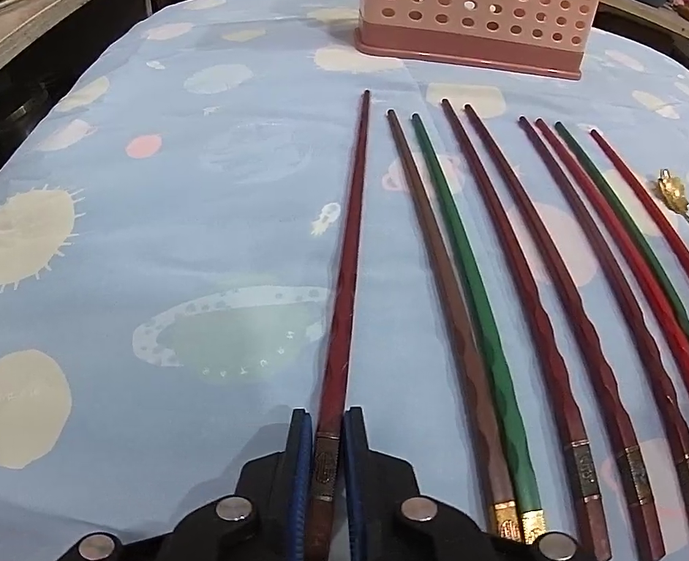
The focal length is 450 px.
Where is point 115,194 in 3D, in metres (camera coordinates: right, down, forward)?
(-0.106, -0.041, 0.187)

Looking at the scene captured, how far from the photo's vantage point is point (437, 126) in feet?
0.756

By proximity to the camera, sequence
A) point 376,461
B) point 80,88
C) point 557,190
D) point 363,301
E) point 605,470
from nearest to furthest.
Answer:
point 376,461
point 605,470
point 363,301
point 557,190
point 80,88

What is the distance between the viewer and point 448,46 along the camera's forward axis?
289 mm

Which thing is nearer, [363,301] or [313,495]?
[313,495]

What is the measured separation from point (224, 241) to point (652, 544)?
18.7 cm

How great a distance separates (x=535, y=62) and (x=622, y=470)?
29.8 cm

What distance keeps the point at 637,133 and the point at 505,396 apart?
0.242m

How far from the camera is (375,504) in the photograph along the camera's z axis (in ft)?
0.268

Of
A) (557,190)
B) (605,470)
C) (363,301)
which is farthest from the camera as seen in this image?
(557,190)

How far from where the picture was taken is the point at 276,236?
0.565 feet

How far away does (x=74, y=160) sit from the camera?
20.6cm

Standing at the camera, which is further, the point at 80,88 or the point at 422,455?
the point at 80,88

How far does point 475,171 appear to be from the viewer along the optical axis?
202 millimetres

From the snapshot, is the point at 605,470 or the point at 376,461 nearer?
the point at 376,461

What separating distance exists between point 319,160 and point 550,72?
0.223 metres

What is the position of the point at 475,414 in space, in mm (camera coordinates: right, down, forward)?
(40, 40, 128)

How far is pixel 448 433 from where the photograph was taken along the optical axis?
12.5 centimetres

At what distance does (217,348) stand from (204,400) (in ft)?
0.060

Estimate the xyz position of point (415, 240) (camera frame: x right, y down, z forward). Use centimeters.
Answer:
(2.8, -1.6, 17.4)

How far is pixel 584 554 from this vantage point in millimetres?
59

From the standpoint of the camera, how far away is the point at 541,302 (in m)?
0.157
